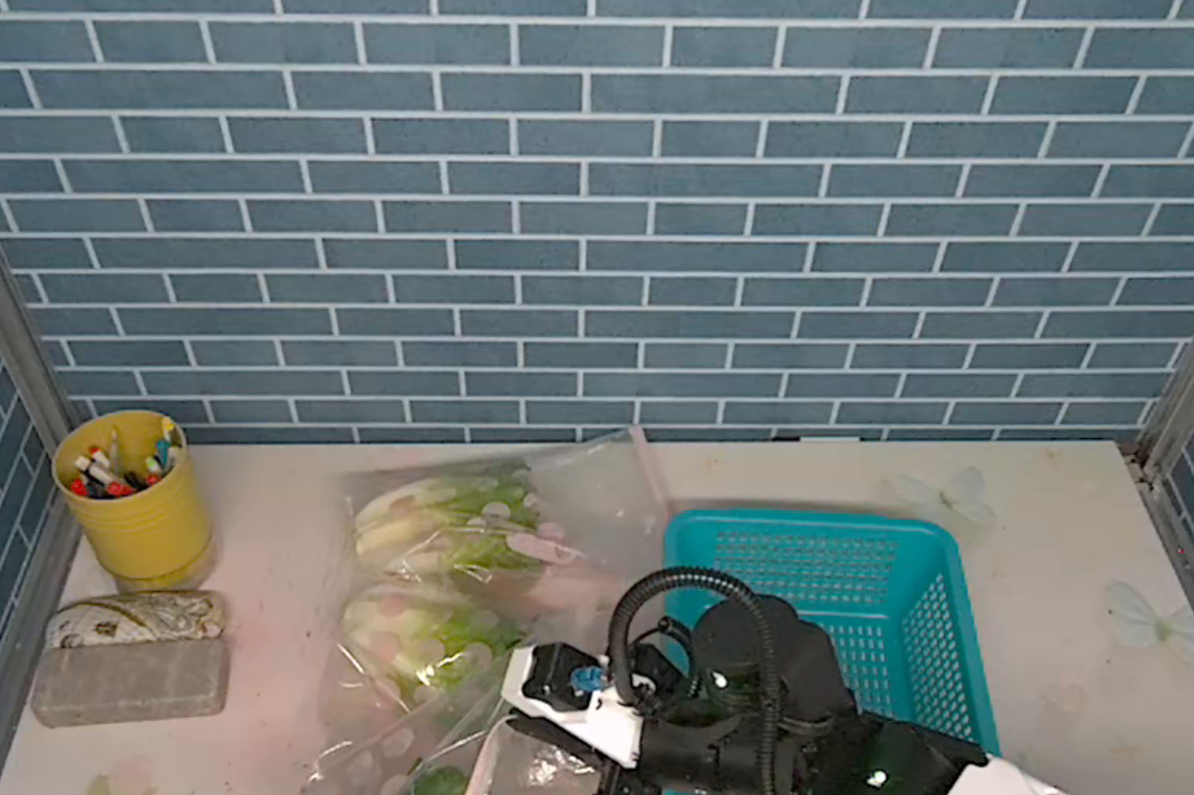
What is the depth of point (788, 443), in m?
1.27
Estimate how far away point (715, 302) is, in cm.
112.3
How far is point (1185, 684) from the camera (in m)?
1.06
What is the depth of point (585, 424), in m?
1.27
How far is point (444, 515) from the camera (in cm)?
106.9
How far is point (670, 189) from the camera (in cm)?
102.9
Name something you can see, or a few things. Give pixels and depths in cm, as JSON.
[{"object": "grey rectangular box", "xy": [138, 679], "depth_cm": 101.2}, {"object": "yellow pen cup", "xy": [126, 474], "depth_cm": 107.9}]
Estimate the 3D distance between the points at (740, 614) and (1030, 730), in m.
0.56
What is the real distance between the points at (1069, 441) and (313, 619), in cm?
84.0
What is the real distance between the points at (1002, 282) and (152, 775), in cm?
91.4
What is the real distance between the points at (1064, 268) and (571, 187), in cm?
48.7
